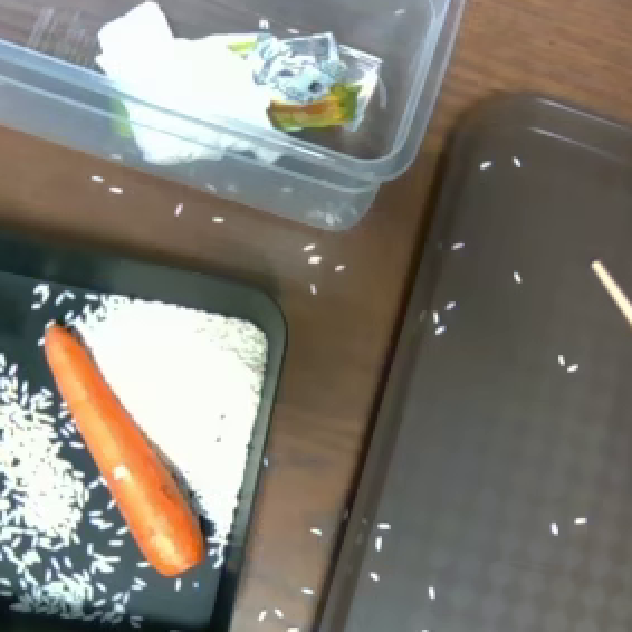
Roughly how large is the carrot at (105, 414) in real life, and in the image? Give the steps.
Actual size ≈ 13.9 cm
Opposite edges: (58, 326), (187, 569)
Size in pixels = √((187 - 58)² + (569 - 326)²) = 275 px
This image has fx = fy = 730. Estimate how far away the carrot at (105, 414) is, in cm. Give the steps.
Distance = focal length × actual size / size in pixels = 730 × 13.9 / 275 = 36.9 cm
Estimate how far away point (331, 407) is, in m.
0.391
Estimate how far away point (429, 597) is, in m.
0.380
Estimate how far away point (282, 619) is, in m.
0.371
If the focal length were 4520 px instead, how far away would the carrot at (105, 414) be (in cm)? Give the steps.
Distance = focal length × actual size / size in pixels = 4520 × 13.9 / 275 = 228.5 cm
